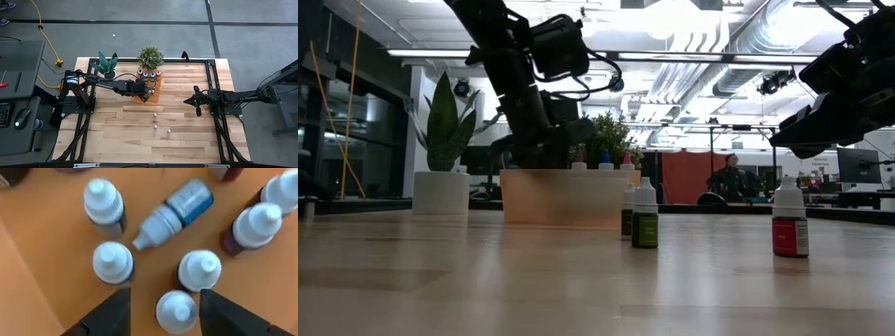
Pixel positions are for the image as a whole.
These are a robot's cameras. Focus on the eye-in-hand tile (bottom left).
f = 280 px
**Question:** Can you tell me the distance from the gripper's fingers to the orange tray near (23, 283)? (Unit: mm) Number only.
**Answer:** 88

